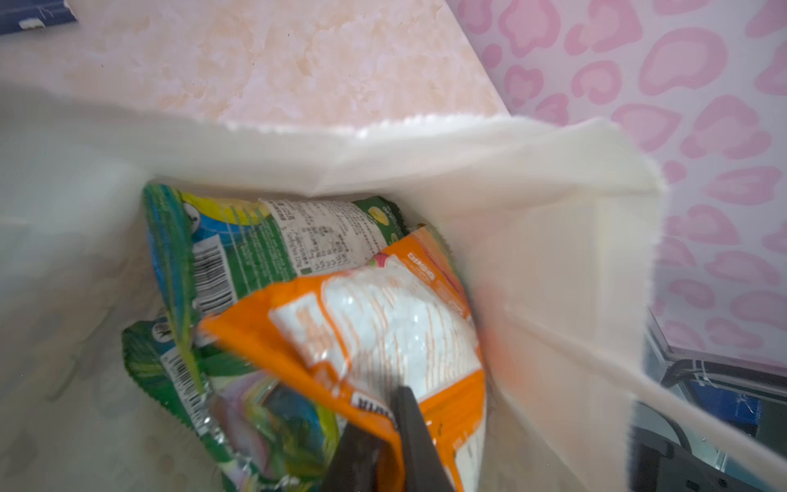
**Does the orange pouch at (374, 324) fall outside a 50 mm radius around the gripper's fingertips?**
No

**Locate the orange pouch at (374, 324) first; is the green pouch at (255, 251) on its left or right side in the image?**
Left

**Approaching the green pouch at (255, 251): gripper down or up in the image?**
Up

